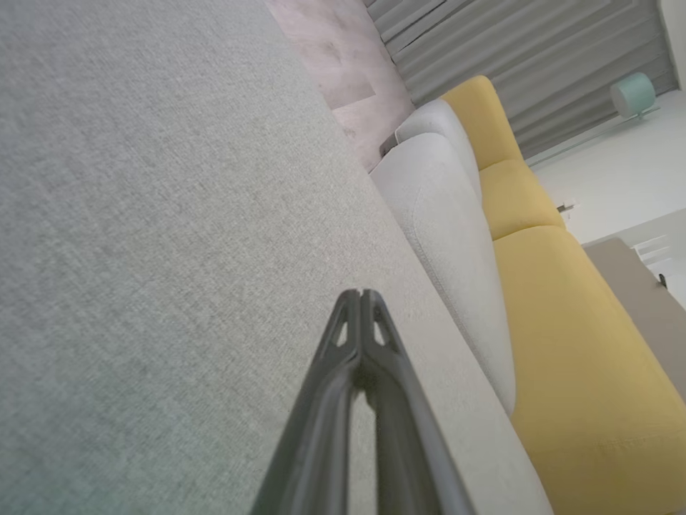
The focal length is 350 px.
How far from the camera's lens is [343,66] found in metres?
1.838

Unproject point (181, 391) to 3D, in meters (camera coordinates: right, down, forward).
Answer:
(-0.059, 0.049, 0.126)

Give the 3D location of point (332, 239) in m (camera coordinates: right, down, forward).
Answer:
(-0.007, -0.012, 0.248)

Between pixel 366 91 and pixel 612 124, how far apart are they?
7.668ft

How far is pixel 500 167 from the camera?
2.458 metres

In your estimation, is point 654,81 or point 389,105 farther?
point 654,81

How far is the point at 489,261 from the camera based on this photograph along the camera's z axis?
3.343 feet

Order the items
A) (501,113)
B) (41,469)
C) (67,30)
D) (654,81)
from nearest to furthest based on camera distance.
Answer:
(41,469), (67,30), (501,113), (654,81)

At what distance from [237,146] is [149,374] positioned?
0.132 metres

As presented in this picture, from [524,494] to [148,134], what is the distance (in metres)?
0.529

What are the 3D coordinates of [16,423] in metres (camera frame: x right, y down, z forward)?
(-0.087, 0.044, 0.090)

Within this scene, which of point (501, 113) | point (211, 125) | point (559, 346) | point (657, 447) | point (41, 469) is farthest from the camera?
point (501, 113)

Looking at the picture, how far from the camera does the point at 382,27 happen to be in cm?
316.9

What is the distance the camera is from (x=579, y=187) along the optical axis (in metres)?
2.271

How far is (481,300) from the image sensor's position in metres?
0.735

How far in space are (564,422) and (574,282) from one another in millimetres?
550

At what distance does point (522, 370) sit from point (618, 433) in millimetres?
266

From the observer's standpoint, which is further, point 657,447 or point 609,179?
point 609,179

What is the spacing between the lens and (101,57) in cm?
15.3

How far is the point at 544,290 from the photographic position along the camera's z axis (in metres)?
1.154

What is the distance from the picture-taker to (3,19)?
4.96 inches

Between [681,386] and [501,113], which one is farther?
[501,113]

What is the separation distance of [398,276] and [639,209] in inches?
81.12
